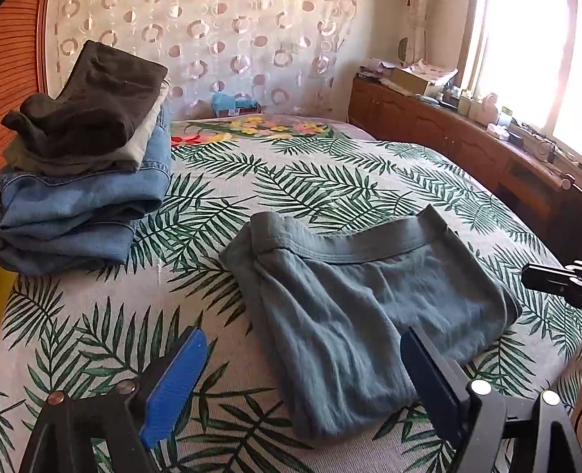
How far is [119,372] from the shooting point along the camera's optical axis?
0.128 meters

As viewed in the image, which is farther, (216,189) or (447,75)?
(447,75)

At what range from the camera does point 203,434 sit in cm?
11.0

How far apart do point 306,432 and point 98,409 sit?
3.80 inches

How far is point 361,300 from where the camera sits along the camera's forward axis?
16.3 cm

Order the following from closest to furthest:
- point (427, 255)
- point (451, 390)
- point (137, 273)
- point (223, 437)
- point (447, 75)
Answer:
point (451, 390) < point (223, 437) < point (137, 273) < point (427, 255) < point (447, 75)

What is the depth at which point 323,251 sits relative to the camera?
0.199m

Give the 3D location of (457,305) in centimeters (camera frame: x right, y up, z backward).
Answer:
(12.5, -5.0, -17.5)

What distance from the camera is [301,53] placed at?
168.4 cm

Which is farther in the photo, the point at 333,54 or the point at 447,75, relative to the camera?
the point at 333,54

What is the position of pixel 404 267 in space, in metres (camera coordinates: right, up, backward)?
(0.088, -0.023, -0.202)

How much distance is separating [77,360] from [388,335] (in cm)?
19.9

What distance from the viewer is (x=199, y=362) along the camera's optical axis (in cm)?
9.9

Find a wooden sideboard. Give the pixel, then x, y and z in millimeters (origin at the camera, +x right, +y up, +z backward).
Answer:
(488, 150), at (981, 457, -1083)

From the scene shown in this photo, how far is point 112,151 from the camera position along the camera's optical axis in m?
0.175

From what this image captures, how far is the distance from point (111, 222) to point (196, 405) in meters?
0.156

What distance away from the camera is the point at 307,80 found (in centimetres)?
183.0

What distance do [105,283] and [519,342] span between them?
0.344m
